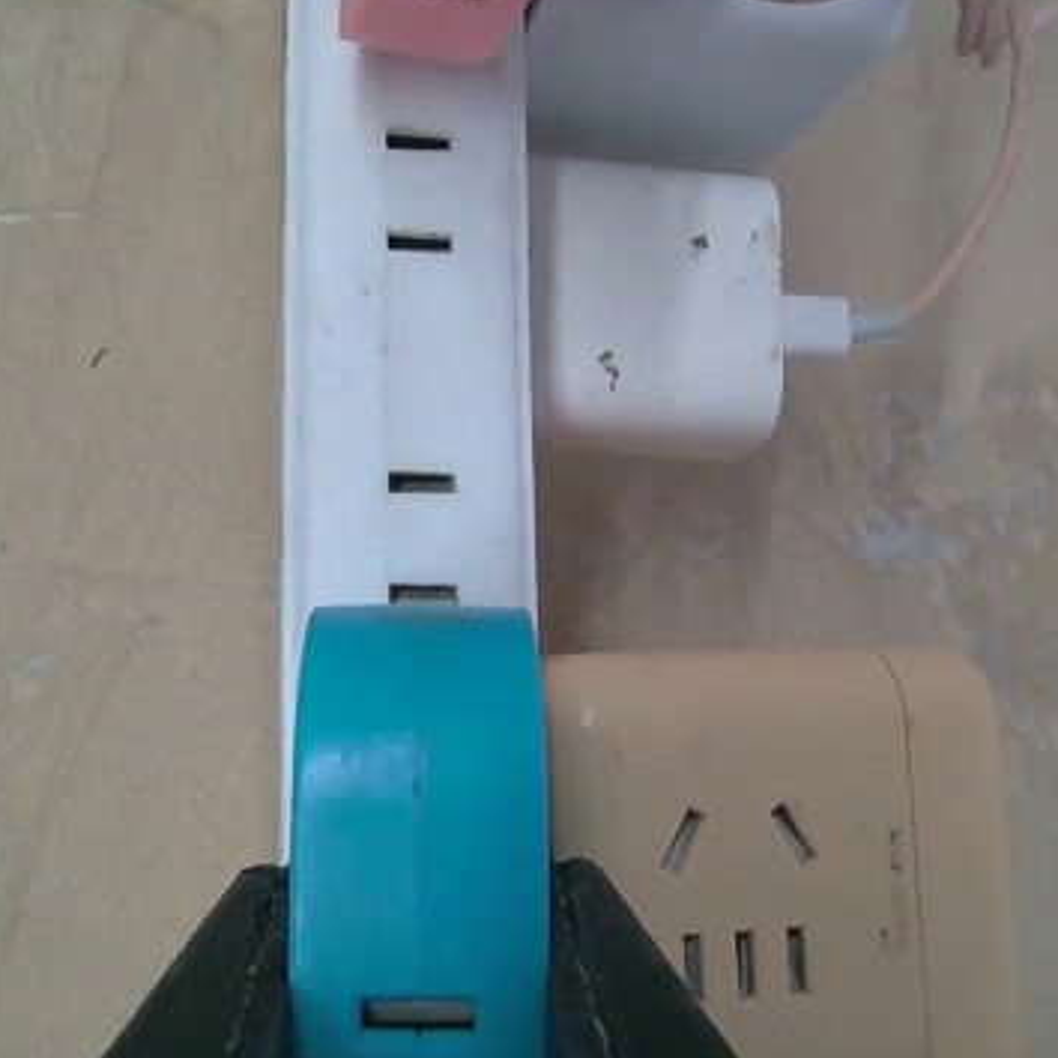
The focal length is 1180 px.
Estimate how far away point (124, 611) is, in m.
0.205
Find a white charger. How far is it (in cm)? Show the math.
Position in the image: (667, 324)
Edge pixels: (690, 171), (690, 458)
Apparent size = 458 - 171 = 287 px
Real size ≈ 4.3 cm
Distance = focal length × real size / apparent size = 1180 × 4.3 / 287 = 17.7 cm
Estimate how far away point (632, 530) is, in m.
0.235
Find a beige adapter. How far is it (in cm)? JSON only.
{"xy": [793, 811], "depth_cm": 14.0}
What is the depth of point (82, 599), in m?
0.203
